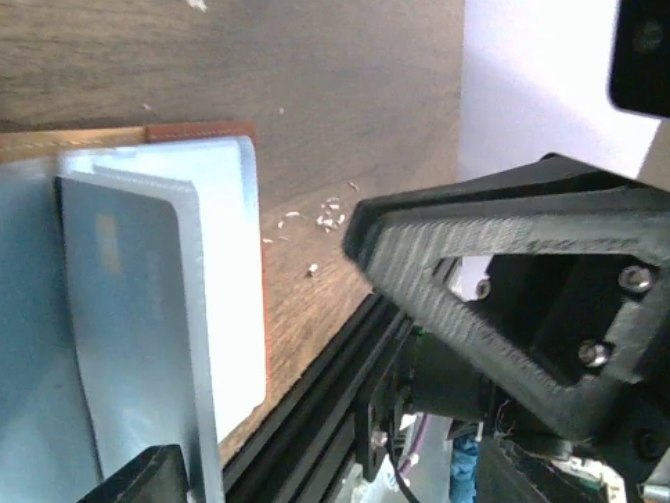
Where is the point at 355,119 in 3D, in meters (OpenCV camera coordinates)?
(0.011, -0.070, 0.296)

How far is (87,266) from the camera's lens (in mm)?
107

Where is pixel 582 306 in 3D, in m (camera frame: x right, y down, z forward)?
(0.061, 0.014, 0.134)

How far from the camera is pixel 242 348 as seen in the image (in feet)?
0.595

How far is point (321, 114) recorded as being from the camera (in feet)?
0.835

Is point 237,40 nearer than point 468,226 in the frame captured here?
No

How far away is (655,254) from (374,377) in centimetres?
24.5

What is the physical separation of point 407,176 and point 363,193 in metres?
0.101

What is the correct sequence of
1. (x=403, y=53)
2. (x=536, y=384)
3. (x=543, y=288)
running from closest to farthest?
(x=536, y=384)
(x=543, y=288)
(x=403, y=53)

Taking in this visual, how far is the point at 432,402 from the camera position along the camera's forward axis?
39.7 cm

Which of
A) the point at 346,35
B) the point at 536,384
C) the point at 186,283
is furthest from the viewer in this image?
the point at 346,35

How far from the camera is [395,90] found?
1.187 feet

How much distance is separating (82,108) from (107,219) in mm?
42

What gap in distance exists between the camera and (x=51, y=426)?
113 millimetres

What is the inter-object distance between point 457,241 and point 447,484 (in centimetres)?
78.7

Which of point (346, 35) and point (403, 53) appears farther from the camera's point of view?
point (403, 53)

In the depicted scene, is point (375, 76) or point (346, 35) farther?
point (375, 76)

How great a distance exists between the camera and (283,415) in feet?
0.811

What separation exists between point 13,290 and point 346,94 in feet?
0.687

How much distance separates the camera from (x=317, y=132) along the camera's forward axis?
25.1 centimetres

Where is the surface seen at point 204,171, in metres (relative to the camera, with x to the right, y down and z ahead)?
(-0.036, -0.022, 0.152)

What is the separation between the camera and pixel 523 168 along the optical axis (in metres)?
0.155

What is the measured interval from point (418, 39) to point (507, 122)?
0.870 ft
